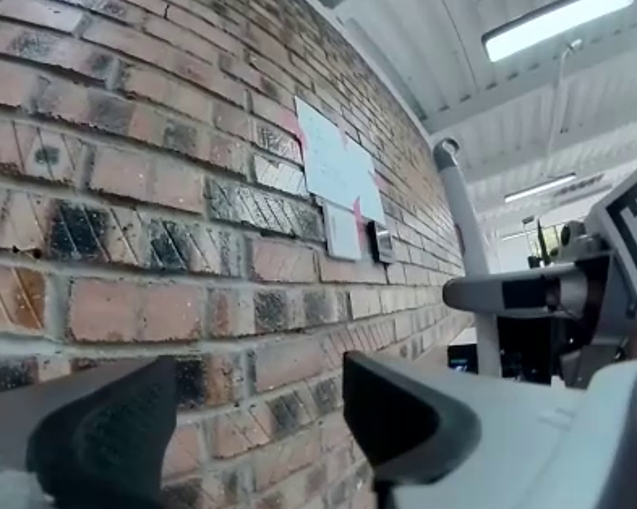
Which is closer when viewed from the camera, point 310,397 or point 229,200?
point 229,200

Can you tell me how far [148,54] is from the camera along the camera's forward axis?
0.617ft

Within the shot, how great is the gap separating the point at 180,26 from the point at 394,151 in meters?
0.809

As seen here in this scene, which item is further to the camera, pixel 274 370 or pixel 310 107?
pixel 310 107

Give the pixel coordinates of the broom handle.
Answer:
(469,243)

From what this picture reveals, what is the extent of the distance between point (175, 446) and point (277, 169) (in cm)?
34.2

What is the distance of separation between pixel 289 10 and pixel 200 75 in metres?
0.601

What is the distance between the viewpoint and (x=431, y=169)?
5.117ft

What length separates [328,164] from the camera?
1.466 ft

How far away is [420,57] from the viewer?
1515mm

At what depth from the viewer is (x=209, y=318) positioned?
21.0cm

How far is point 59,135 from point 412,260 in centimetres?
78.4

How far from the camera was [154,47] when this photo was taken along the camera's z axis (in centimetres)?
19.5

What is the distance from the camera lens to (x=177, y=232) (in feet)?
0.650

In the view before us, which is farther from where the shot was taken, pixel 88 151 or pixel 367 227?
pixel 367 227

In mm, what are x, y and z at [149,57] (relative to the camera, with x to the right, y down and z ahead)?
(-188, -236, 190)

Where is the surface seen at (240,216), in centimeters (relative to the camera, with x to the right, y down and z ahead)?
(-8.6, -4.2, 26.2)

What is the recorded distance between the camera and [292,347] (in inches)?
11.33
